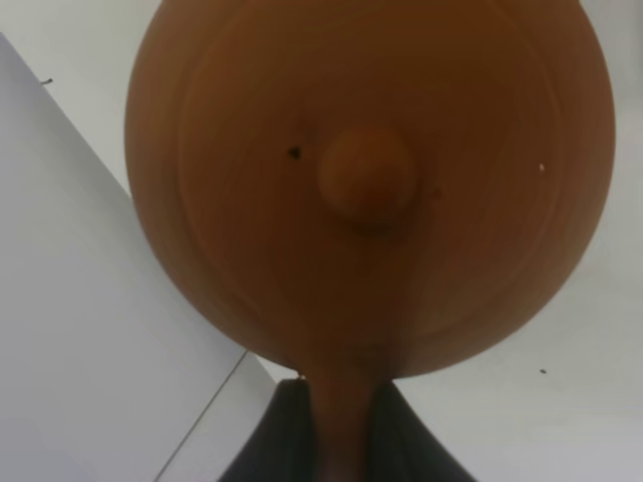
How far back from the lens is point (118, 203)?
Answer:
37.2 cm
Distance of point (159, 442) relative to point (118, 203)?
Answer:
18.1 cm
Along the viewing direction, how far away is point (50, 430)?
Answer:
38.9 cm
From the camera, how far is point (96, 107)?
Answer:
30.6 cm
